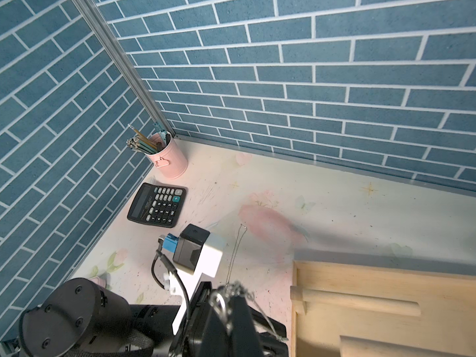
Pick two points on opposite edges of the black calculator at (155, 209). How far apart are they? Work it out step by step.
Real size ≈ 11.4 cm
Edge pixels: (153, 224), (159, 185)
Size in the image = √((159 - 153)² + (224 - 185)²) = 39 px
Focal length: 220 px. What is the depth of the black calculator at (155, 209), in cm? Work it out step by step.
Depth = focal length × real size / size in the image = 220 × 11.4 / 39 = 64.3 cm
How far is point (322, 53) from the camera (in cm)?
40.1
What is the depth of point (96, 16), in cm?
59.2
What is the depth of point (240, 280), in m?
0.488
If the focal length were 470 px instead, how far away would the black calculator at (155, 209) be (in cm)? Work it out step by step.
Depth = focal length × real size / size in the image = 470 × 11.4 / 39 = 137.4 cm
